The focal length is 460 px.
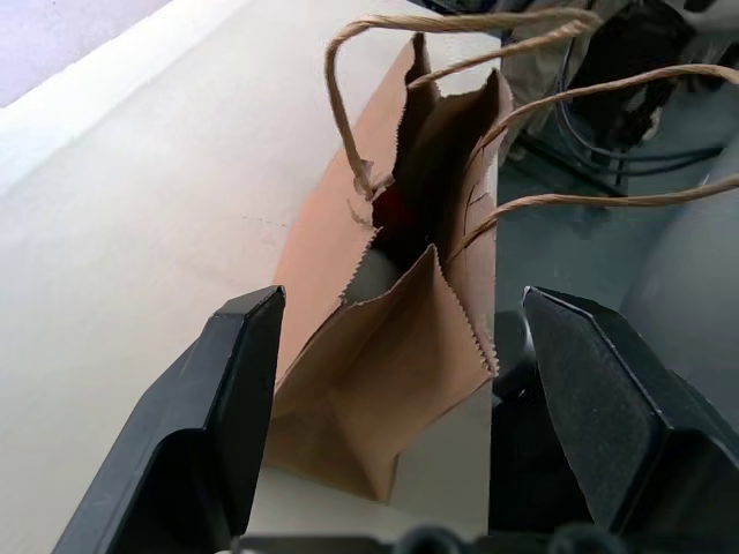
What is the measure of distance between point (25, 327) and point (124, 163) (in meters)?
0.134

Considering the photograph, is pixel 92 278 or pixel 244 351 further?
pixel 92 278

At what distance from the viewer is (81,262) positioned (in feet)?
0.849

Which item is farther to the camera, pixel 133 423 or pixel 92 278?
pixel 92 278

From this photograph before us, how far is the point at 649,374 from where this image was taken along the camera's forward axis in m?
0.066

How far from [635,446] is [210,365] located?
0.062 meters

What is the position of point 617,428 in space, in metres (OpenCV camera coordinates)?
(0.037, 0.022, 0.067)

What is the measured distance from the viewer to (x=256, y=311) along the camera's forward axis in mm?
81

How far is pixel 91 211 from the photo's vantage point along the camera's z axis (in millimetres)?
281

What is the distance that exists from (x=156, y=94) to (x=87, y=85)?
0.048 metres

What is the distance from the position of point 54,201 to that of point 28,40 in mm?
170

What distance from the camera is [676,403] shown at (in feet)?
0.202

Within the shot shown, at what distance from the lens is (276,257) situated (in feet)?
0.997

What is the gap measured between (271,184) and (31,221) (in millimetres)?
153

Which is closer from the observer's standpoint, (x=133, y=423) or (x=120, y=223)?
(x=133, y=423)

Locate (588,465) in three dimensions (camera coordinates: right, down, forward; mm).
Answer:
(36, 30, 73)

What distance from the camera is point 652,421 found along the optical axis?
2.38 inches

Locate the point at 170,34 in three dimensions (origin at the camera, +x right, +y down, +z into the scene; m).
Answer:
(-0.182, -0.227, 0.414)

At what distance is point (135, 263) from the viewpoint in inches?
10.62

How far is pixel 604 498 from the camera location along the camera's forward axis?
6.9cm

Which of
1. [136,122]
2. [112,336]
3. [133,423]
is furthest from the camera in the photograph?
[136,122]

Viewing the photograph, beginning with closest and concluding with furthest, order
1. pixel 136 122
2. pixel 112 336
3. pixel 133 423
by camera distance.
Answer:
1. pixel 133 423
2. pixel 112 336
3. pixel 136 122
